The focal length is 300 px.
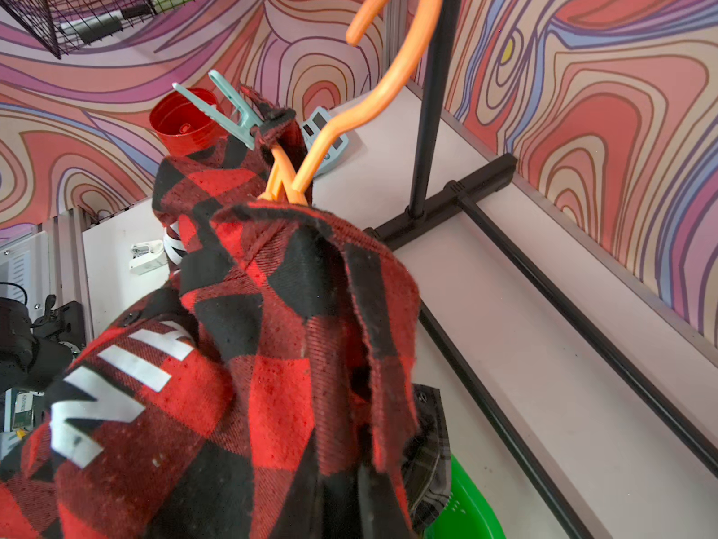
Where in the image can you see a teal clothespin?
(241,129)

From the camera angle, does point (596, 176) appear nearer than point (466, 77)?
Yes

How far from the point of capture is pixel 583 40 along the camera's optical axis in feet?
1.305

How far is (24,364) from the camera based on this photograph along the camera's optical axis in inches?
12.87

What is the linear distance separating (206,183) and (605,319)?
19.66 inches

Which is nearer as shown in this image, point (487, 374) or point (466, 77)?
point (487, 374)

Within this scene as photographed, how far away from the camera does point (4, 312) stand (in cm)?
32.5

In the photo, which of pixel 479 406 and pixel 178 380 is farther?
pixel 479 406

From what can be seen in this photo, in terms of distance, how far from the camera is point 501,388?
38.6cm

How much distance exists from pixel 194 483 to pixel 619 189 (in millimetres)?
567

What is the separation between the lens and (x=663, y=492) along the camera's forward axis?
33.3 centimetres

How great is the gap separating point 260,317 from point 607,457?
426mm

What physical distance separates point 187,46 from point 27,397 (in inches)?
21.61

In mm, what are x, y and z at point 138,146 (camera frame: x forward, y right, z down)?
(551, -419, -218)

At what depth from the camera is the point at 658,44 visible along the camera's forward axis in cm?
34.3

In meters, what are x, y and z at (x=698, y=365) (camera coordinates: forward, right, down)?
(0.388, 0.413, 0.110)

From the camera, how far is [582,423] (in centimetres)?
36.4

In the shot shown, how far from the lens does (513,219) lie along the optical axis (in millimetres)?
501
